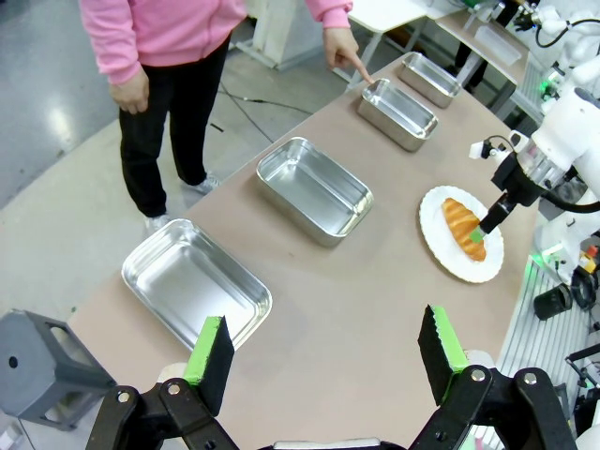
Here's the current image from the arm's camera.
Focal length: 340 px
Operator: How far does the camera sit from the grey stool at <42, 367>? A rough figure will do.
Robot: ~68 cm.
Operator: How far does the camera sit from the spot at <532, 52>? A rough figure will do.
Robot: ~179 cm.
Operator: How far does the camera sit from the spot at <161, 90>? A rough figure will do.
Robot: ~83 cm.
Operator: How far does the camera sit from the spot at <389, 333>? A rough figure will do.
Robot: ~52 cm.
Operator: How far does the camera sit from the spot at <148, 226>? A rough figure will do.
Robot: ~141 cm.
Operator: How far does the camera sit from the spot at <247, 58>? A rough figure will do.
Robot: ~216 cm.
